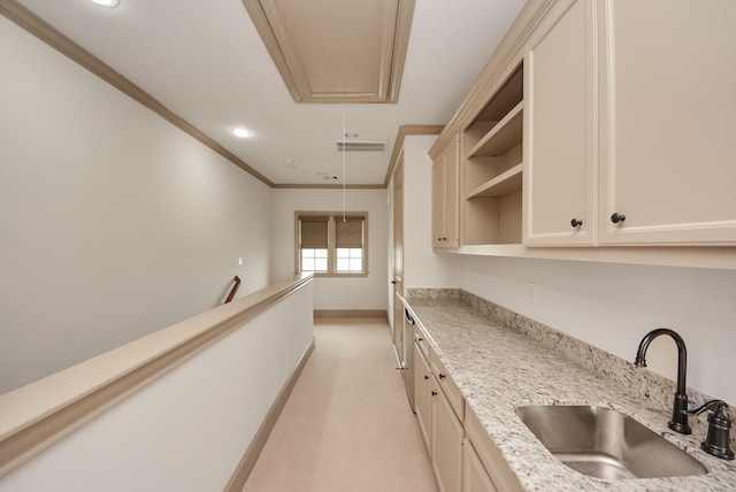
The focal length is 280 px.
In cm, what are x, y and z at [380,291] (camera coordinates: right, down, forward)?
(25, 94, 578)

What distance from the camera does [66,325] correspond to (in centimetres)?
175

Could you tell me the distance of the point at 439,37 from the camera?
169cm

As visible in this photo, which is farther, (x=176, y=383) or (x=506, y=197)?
(x=506, y=197)

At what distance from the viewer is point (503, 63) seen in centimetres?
142

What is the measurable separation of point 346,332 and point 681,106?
185 inches

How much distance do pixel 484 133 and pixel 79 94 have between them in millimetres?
2807

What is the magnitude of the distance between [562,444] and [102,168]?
3115 mm

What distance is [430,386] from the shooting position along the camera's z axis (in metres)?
1.77

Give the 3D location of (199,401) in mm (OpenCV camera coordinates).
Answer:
(-790, 730, 1304)

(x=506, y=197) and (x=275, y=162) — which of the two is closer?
(x=506, y=197)

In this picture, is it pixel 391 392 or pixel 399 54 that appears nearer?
pixel 399 54

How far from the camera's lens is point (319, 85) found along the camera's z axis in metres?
2.25

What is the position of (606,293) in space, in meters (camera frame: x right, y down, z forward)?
(1.04, 0.21, 1.21)

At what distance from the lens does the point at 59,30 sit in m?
1.67

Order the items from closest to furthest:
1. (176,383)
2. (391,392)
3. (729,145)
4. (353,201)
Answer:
1. (729,145)
2. (176,383)
3. (391,392)
4. (353,201)

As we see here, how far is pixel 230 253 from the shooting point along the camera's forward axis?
13.2 ft

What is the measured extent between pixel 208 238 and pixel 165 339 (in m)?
2.64

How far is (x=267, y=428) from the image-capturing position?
7.09ft

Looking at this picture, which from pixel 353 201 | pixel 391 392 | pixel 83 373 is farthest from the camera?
pixel 353 201

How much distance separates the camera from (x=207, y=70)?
206 centimetres

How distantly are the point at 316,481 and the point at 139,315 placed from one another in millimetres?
1915

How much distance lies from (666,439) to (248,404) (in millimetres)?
2058
